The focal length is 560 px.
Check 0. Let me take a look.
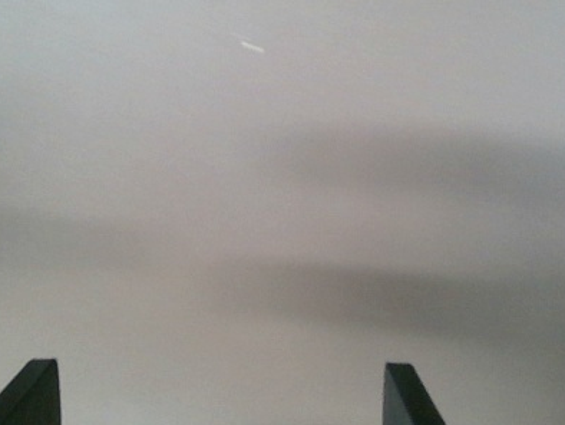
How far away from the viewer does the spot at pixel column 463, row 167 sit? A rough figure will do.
31 centimetres
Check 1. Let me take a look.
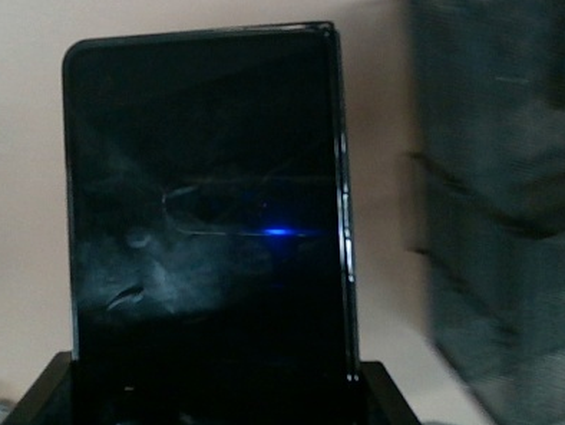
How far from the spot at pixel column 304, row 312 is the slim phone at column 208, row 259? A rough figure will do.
3 centimetres
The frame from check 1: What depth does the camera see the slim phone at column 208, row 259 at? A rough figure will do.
14 centimetres
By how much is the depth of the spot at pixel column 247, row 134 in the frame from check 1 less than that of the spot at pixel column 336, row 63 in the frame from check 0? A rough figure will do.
16 centimetres
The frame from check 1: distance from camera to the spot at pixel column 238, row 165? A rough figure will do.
14 centimetres
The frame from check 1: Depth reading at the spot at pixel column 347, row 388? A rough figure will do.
14 centimetres
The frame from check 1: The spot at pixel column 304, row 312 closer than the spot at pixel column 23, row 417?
no
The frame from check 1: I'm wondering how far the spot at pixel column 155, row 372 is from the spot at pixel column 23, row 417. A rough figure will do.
3 centimetres
